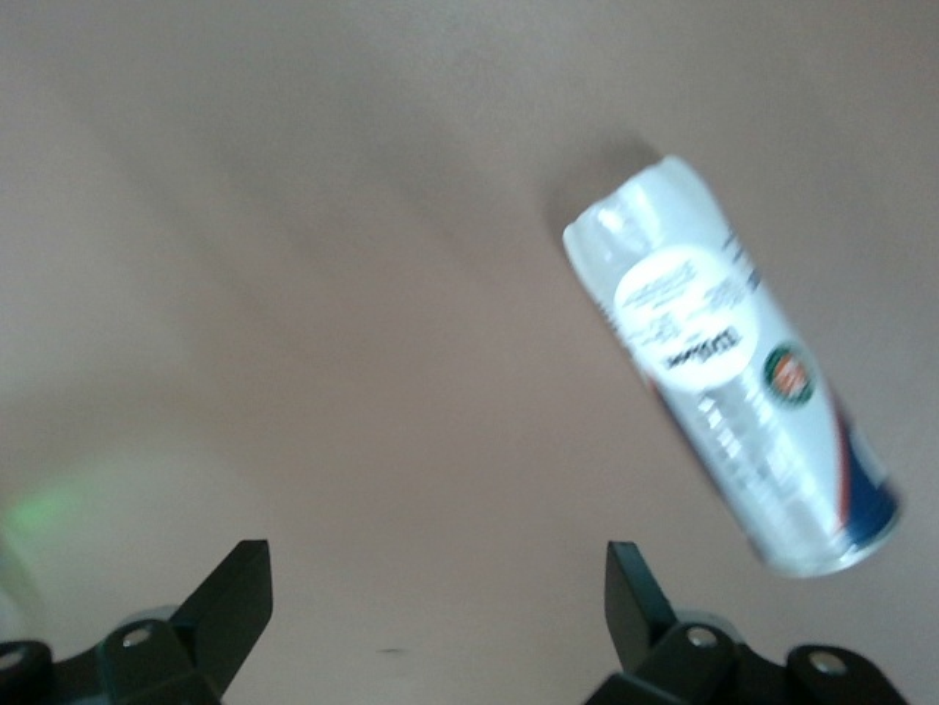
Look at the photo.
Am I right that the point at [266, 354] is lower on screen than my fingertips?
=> No.
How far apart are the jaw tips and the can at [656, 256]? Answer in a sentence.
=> That's about 17.3 cm.
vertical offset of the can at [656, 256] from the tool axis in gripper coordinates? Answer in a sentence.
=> It's 10.0 cm up in the gripper's frame.
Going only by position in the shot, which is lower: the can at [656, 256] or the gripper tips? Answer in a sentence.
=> The gripper tips are lower in the shot.
